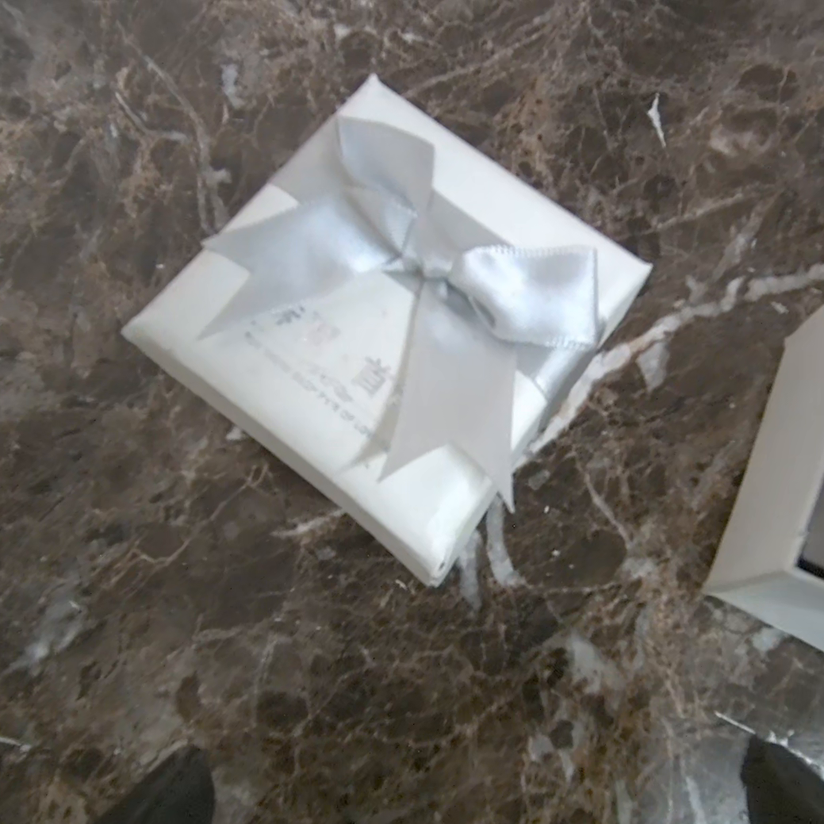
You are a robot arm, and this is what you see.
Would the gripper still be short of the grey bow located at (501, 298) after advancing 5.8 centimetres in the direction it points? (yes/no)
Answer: no
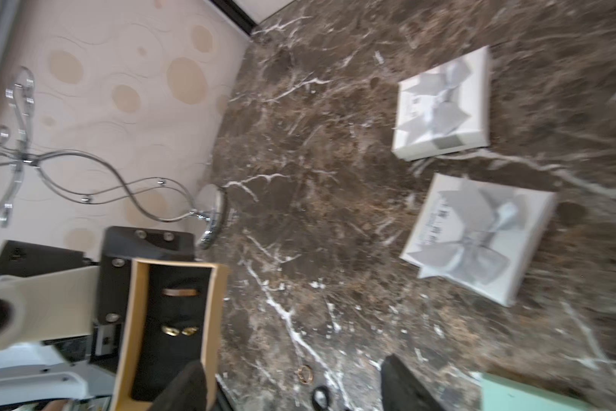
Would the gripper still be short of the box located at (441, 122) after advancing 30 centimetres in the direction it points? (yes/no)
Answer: no
